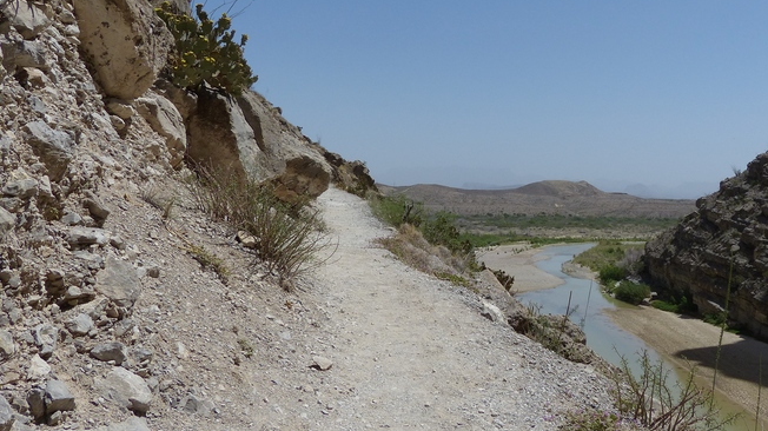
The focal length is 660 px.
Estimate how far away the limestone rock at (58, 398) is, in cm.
359.2
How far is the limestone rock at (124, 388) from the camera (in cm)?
407.0
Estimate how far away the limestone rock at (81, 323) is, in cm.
417.6
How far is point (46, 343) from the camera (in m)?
3.84
